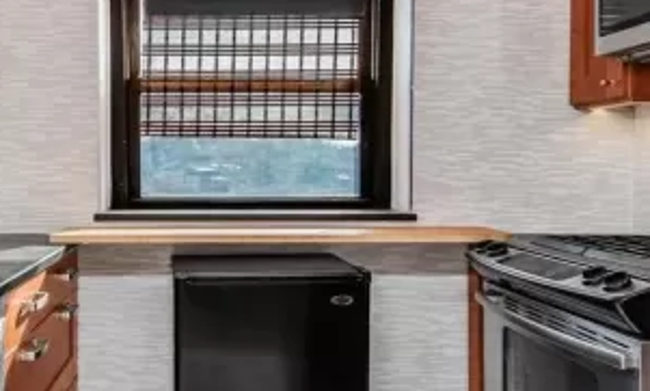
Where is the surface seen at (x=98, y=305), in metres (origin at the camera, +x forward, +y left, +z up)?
(3.06, 0.81, -0.39)

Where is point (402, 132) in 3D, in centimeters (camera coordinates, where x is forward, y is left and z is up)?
(325, -26, 22)

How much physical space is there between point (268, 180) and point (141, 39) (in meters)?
0.69

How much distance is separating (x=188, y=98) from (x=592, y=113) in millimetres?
1428

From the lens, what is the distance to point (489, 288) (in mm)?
2870

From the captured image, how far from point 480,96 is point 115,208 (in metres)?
1.35

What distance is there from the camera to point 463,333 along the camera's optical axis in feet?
10.8

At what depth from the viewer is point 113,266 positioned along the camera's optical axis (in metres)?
3.07

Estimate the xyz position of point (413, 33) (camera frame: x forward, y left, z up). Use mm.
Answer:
(3226, -296, 567)

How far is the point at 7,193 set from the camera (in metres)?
2.98

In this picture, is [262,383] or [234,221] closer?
[262,383]

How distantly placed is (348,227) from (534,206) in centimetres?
68

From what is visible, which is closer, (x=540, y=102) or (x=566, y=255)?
(x=566, y=255)

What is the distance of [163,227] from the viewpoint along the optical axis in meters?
2.99

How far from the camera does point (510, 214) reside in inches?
130

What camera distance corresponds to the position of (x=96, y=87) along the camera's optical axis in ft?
9.96

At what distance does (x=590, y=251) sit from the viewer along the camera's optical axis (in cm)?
260

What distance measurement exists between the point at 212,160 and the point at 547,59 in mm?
1232

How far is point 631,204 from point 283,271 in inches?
55.1

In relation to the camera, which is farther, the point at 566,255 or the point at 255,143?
the point at 255,143

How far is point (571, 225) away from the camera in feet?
10.9
